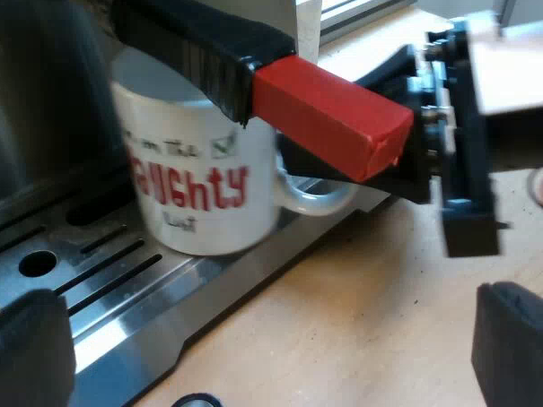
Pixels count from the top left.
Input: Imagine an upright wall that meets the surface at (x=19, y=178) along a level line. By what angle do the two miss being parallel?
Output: 0 deg.
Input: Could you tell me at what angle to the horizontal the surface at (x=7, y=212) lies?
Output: 6 deg.
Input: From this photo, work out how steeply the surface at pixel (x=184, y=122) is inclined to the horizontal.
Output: 88 deg.
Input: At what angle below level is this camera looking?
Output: 42 deg.
